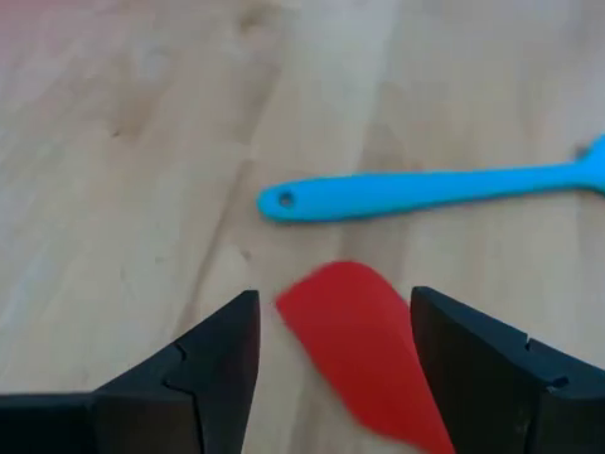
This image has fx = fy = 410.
Query: Please estimate how far the spot at pixel (x=532, y=327) lies from the blue spatula @ (x=455, y=189). Use m.
Result: 0.058
Query: Please estimate how far the spot at pixel (x=276, y=343) lies from the spot at pixel (x=167, y=182). Use m.
Result: 0.078
Query: Please estimate how far the spot at pixel (x=130, y=274) lies from the spot at pixel (x=455, y=143). Use m.
Result: 0.146
Query: Please estimate how far the spot at pixel (x=243, y=129) lies from the spot at pixel (x=322, y=35). Use m.
Result: 0.071
